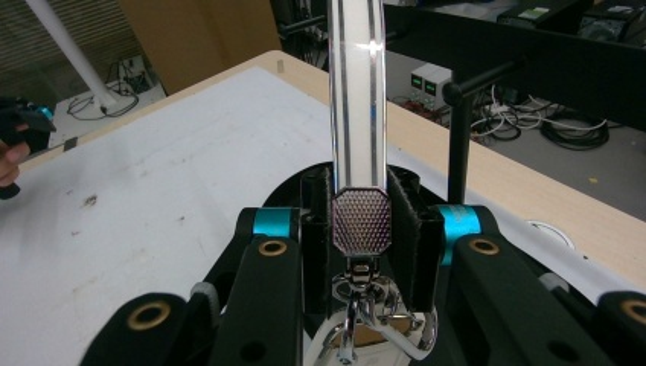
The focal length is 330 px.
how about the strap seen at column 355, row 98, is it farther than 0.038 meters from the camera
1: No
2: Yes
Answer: 2
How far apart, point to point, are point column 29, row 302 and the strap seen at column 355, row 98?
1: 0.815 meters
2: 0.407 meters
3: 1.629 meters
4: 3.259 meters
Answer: 2
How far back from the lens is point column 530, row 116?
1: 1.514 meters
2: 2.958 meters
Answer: 1
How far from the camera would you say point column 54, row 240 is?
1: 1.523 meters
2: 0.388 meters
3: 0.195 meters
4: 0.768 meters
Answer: 2
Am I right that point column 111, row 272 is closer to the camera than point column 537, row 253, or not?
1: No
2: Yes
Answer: 1
